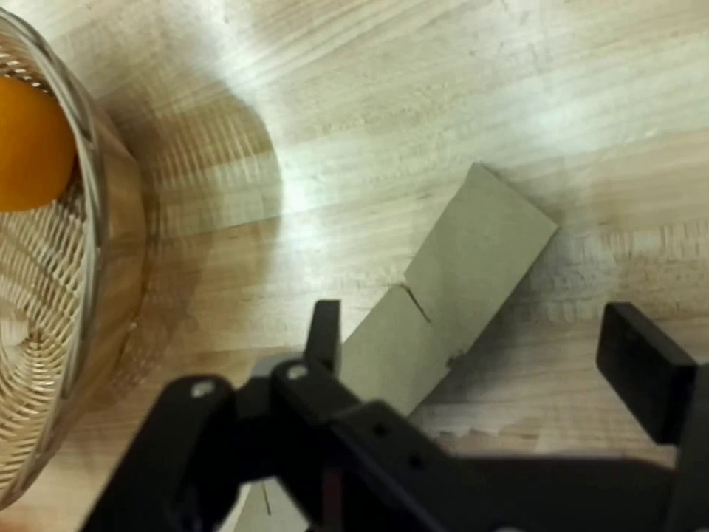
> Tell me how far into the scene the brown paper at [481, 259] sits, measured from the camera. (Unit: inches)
6.9 in
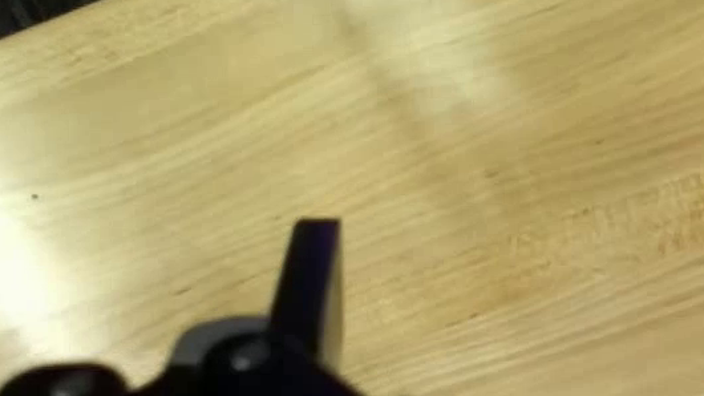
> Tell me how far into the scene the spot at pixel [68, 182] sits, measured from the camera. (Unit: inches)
14.8 in
